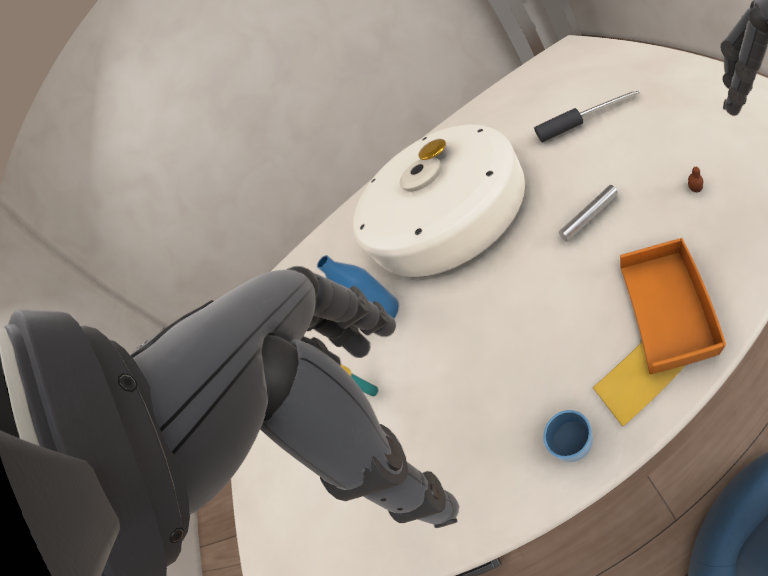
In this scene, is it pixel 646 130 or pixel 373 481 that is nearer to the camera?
pixel 373 481

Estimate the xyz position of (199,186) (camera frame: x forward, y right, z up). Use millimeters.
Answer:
(2057, -1342, 739)

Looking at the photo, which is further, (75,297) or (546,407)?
(75,297)

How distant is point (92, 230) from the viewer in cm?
187.7

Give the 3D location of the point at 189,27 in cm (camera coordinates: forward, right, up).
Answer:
(137.5, -124.9, 167.3)

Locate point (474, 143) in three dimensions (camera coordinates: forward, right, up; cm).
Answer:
(53.9, 16.3, 26.1)

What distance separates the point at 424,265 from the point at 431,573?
17.49 inches

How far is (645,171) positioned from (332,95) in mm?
2118

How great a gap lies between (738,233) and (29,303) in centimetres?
324.9

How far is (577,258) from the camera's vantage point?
1.322ft

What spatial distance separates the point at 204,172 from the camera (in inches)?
79.24

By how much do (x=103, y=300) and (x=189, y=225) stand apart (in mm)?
1088

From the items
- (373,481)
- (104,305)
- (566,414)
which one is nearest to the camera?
(373,481)

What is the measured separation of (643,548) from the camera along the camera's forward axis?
49.8 centimetres

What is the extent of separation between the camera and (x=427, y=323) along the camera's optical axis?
50.8cm

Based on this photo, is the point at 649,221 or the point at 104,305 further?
the point at 104,305

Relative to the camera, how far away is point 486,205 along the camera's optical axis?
45.5 centimetres

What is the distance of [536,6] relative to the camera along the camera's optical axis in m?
1.838

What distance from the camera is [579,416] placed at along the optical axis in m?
0.264

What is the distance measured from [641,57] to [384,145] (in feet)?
6.564

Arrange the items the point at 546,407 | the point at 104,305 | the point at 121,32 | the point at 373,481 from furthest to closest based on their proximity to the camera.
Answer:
1. the point at 104,305
2. the point at 121,32
3. the point at 546,407
4. the point at 373,481

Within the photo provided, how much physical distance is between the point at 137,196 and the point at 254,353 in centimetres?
266.4

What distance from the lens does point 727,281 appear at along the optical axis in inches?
9.50
